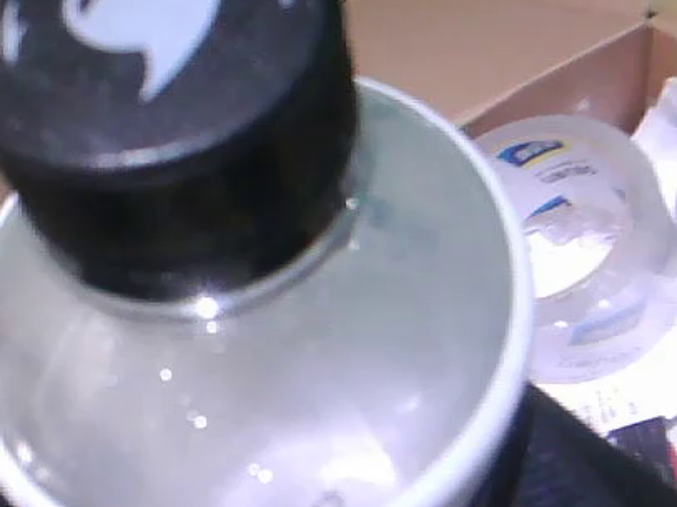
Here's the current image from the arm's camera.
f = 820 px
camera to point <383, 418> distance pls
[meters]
0.074 m.
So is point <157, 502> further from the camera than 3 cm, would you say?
Yes.
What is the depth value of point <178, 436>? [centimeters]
7.3 cm.
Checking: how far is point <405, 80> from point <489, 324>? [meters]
0.396 m.
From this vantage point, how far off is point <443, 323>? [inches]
3.0 in.
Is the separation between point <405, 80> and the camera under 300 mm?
No.
